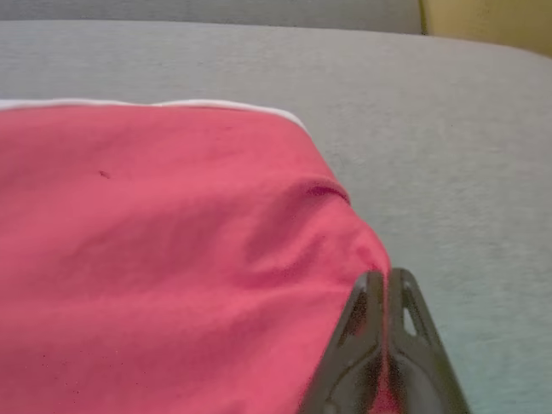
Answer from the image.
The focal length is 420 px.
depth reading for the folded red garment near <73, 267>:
14.7 cm
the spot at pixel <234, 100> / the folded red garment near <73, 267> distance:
12.3 cm
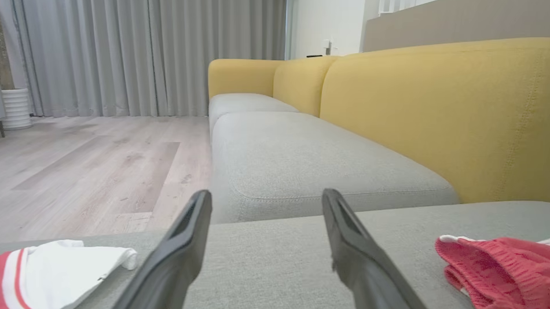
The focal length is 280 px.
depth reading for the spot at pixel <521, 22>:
89.2 cm
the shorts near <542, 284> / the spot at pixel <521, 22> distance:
102.9 cm
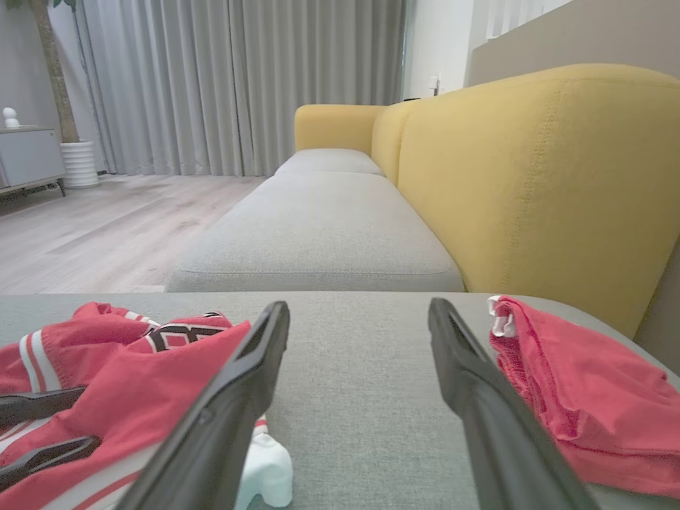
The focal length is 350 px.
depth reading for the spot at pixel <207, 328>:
24.2 cm
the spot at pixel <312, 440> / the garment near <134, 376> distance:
11.7 cm
